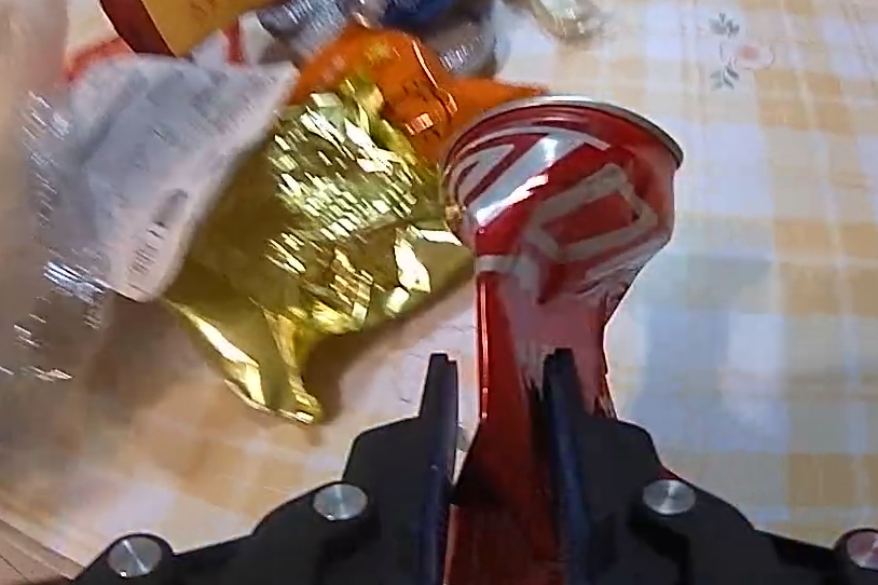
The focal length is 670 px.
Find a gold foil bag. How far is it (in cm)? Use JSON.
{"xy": [326, 237], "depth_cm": 24.5}
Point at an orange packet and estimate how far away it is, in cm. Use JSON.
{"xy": [428, 101], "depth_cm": 30.1}
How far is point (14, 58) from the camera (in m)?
0.286
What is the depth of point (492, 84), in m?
0.308
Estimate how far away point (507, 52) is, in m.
0.359
